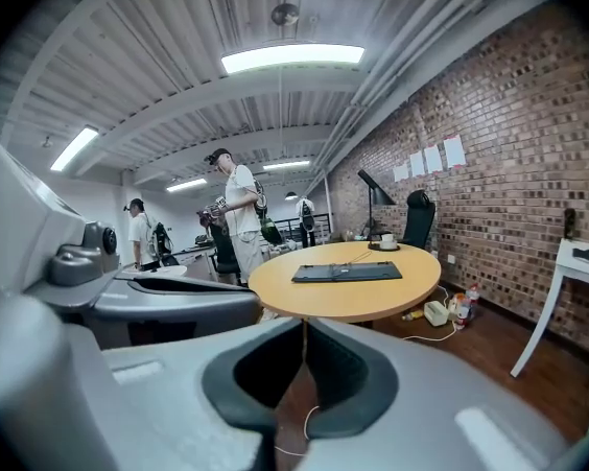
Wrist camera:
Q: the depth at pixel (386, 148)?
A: 200.2 cm
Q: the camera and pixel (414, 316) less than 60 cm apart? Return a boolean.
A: false
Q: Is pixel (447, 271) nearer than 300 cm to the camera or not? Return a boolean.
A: true
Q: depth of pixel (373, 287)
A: 48.1 cm
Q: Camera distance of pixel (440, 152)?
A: 117.3 cm
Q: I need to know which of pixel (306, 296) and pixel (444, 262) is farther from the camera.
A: pixel (444, 262)
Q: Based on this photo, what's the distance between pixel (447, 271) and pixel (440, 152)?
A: 132.0 cm
